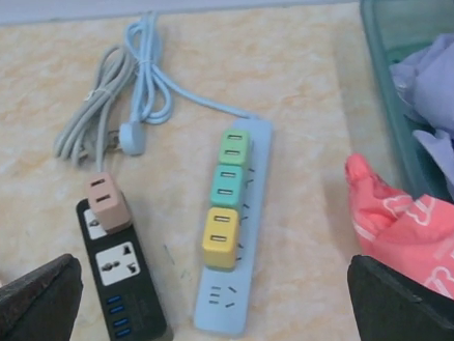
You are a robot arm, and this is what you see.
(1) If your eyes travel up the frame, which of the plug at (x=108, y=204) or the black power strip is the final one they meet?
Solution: the plug
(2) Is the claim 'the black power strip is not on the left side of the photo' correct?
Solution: no
